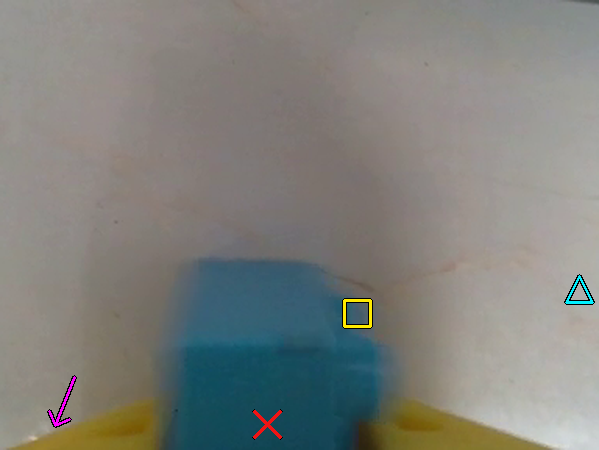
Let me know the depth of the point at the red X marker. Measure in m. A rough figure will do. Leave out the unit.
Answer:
0.07
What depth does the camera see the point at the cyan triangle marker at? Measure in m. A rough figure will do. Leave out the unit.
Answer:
0.10
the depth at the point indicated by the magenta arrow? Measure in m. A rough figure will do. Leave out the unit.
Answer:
0.10
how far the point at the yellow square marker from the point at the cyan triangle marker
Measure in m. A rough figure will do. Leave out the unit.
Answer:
0.04
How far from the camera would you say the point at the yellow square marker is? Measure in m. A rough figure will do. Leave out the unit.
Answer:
0.09
